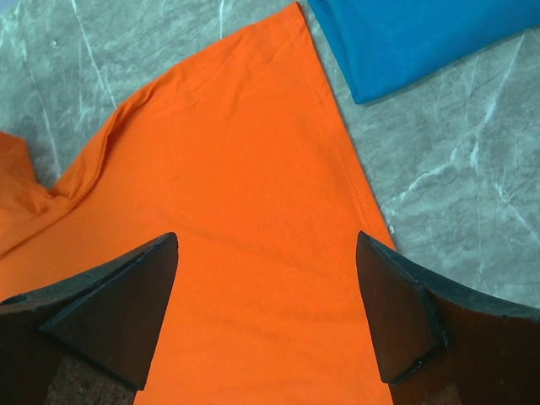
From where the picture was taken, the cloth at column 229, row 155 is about 346 millimetres away.
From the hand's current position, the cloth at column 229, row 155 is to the left.
